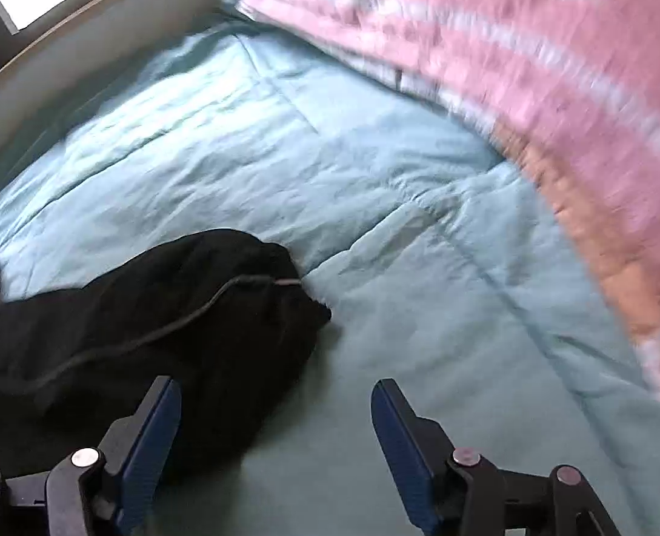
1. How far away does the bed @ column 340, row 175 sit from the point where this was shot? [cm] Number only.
25.5
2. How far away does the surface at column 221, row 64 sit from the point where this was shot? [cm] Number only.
49.4
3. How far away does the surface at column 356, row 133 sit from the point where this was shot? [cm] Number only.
28.1
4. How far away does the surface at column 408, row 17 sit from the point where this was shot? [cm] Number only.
27.4
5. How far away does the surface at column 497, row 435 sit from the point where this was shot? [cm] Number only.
14.5
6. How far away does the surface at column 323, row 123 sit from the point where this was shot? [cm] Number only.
30.3
